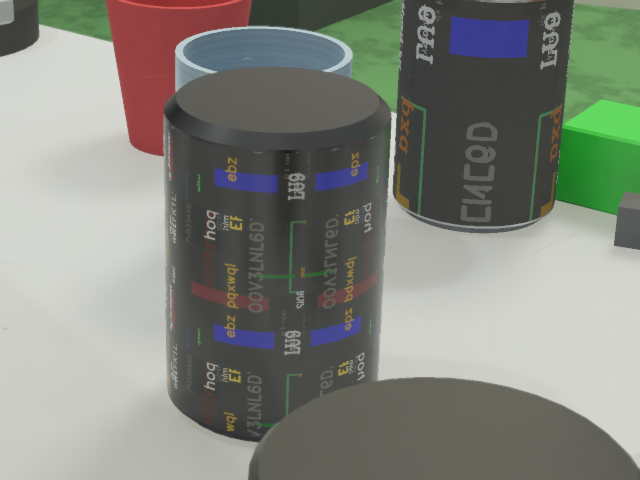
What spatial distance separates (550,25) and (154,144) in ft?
0.690

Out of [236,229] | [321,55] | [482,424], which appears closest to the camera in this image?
[482,424]

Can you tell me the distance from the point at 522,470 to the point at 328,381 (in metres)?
0.212

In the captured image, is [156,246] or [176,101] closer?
[176,101]

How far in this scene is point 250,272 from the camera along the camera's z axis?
0.490m

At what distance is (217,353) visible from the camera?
506mm

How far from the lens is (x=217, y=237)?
19.27 inches

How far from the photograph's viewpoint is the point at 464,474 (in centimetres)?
30.0

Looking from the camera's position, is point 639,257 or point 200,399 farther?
point 639,257

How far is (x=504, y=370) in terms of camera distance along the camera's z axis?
570mm

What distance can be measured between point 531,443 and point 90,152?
1.581 ft

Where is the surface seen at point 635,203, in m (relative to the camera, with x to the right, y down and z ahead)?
(0.136, -0.016, 0.672)

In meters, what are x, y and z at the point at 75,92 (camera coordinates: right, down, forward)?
(-0.132, -0.080, 0.841)

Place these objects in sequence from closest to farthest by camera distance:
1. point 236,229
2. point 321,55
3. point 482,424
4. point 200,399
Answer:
point 482,424 → point 236,229 → point 200,399 → point 321,55

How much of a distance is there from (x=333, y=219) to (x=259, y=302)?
36mm

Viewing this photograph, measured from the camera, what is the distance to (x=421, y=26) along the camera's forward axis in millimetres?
657

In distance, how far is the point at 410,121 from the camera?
2.224 ft

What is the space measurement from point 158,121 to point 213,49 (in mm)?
106

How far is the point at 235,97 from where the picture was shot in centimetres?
50.4

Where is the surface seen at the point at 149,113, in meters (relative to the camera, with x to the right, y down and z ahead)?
(-0.082, -0.061, 0.748)

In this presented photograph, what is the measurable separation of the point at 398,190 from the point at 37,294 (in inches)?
6.86

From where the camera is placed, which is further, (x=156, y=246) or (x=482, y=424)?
(x=156, y=246)

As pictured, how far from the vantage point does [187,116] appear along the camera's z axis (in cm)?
48.8
